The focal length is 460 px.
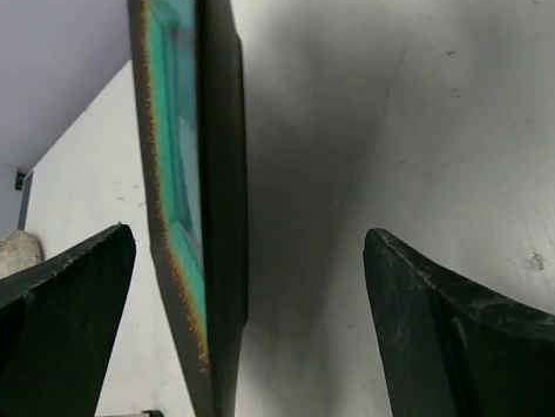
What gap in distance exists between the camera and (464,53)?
204mm

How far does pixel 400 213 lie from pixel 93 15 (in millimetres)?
429

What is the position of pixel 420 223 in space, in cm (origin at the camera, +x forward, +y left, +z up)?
(20.1, -6.2, -0.6)

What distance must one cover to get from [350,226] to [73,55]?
448 millimetres

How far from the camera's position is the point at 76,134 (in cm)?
53.7

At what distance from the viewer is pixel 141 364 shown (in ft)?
1.062

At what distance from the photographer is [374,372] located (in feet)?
0.655

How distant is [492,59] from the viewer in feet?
0.637

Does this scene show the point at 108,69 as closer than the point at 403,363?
No

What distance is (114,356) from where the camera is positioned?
13.87 inches

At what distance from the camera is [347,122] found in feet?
0.797

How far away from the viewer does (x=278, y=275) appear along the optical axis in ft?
0.825

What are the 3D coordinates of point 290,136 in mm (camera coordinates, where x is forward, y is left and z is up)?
(271, -8, 42)

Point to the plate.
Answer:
(176, 135)

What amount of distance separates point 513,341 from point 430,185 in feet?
0.479

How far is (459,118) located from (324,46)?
103 millimetres

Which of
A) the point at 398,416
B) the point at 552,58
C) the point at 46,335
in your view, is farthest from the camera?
the point at 552,58

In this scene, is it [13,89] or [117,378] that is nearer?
[117,378]
